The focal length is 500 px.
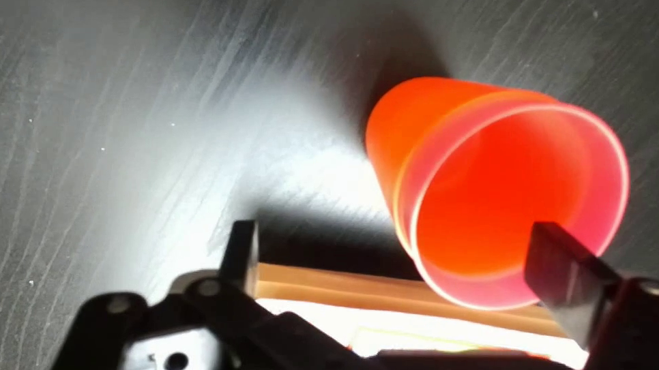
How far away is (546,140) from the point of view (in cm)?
21.9

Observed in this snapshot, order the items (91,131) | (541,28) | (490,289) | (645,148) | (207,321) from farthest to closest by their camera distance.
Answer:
(645,148) → (541,28) → (91,131) → (490,289) → (207,321)

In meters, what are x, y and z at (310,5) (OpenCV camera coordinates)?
(-0.009, -0.083, 0.230)

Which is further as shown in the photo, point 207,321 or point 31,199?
point 31,199

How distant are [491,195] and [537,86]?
0.068m

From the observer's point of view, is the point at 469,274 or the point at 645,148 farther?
the point at 645,148

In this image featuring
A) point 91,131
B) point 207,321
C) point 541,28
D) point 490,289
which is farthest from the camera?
point 541,28

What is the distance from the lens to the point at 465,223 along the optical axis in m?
0.240

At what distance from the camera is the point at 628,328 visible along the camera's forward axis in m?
0.097

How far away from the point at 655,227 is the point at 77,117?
33.4cm

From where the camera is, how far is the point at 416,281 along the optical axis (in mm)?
298

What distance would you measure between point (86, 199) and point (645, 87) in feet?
0.979

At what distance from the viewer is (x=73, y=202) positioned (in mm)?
244

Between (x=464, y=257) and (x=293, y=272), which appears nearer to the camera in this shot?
(x=464, y=257)

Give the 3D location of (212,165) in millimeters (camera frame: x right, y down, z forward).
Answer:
(-59, -10, 250)

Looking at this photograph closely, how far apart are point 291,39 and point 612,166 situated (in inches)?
5.60

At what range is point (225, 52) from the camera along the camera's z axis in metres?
0.231

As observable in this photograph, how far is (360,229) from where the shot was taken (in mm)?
281

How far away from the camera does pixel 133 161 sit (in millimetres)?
242

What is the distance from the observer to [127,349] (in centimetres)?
9.2

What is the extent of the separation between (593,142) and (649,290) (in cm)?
8.5

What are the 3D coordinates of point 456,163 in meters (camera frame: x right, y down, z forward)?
(0.065, -0.011, 0.262)

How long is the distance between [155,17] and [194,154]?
6.6 cm
